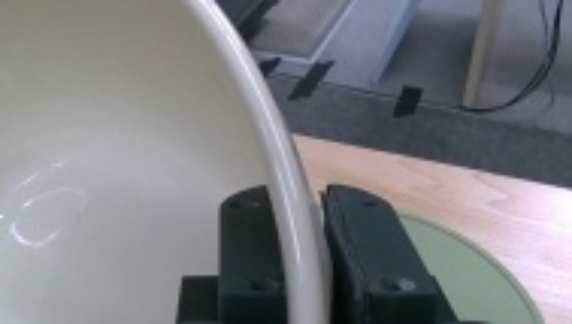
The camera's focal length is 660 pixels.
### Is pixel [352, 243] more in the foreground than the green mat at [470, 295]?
yes

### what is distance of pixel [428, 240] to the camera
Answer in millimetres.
Close to 314 millimetres.

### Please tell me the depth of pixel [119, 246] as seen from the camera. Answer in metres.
Close to 0.158 metres.

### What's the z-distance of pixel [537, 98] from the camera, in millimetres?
Roughly 1611 millimetres.

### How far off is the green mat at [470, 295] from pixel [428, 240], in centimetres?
About 3.6 centimetres apart.

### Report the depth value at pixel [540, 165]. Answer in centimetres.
Approximately 141.3 centimetres.

